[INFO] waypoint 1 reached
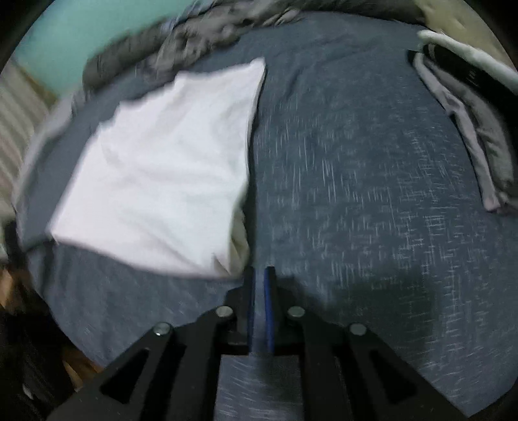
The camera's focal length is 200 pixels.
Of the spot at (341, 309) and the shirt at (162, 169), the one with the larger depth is the shirt at (162, 169).
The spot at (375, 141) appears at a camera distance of 6.9 in.
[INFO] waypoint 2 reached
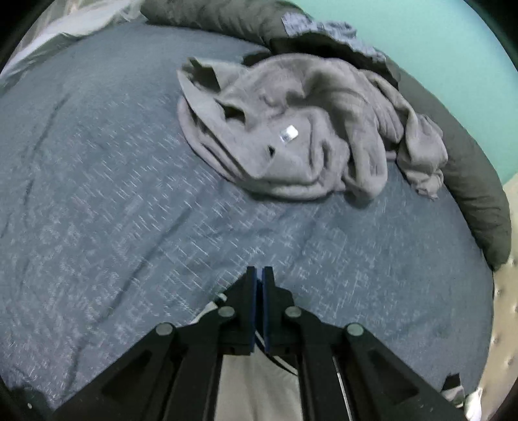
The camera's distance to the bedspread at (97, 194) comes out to 5.9 in.
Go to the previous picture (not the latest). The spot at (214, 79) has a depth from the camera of 11.6 in.
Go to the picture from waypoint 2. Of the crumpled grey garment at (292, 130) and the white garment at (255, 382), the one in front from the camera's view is the white garment.
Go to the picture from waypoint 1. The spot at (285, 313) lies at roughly 3.1 in from the camera.
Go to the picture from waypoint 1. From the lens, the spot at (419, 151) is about 6.0 in away.
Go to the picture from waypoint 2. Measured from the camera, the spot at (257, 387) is 4.9 in away.
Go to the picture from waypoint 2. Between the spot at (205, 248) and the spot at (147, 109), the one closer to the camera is the spot at (205, 248).
